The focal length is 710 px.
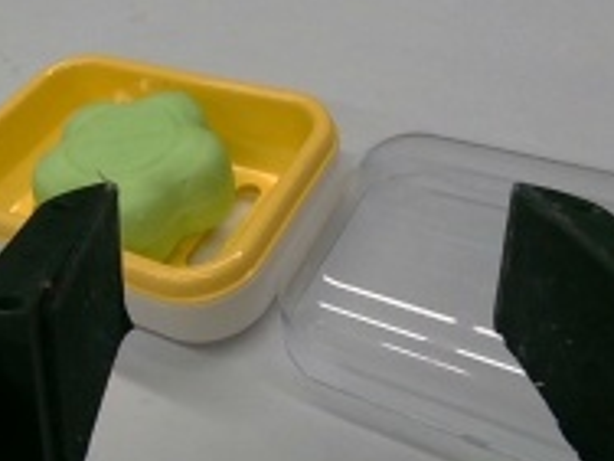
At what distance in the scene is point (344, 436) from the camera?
0.652ft

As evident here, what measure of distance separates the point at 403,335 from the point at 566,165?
0.093 m

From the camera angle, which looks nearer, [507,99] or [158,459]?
[158,459]

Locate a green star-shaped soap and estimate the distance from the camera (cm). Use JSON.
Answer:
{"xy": [135, 171], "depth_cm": 21.3}

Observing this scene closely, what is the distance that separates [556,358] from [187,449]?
0.134m

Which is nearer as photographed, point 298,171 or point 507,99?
point 298,171

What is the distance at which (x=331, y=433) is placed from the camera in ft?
0.655

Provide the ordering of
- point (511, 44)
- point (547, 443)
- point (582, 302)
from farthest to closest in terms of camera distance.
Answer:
point (511, 44), point (547, 443), point (582, 302)

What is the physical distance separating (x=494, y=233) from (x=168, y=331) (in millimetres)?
112

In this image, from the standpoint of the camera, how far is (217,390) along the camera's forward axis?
0.694 feet

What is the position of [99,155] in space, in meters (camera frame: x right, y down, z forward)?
(-0.066, -0.024, 0.219)

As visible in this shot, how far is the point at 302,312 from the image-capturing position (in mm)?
227

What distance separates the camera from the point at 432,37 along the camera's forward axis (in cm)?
32.6

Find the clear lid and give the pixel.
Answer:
(419, 269)

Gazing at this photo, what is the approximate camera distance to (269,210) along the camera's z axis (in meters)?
0.210

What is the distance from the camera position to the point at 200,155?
22.0 centimetres

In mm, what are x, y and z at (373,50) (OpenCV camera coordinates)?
(30, -82, 324)

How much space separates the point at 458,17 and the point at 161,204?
0.191m

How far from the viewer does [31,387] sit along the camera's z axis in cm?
6.8

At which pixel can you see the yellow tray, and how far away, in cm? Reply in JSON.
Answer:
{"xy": [8, 145], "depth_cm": 26.2}
